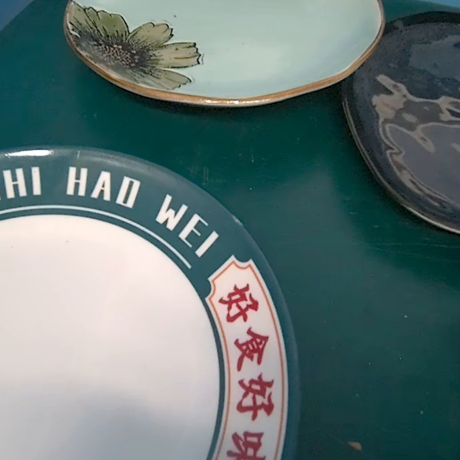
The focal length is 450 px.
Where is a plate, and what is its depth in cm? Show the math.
Pixel: (211, 21)
Edge pixels: (64, 21), (382, 21)
Span in the image = 382 − 64 = 318 px
Physical span ≈ 19.1 cm
Distance from the camera = focal length × physical span ÷ span in the image = 450 × 19.1 ÷ 318 = 27.0 cm
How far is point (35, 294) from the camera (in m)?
0.182
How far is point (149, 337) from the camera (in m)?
0.173
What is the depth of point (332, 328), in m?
0.185
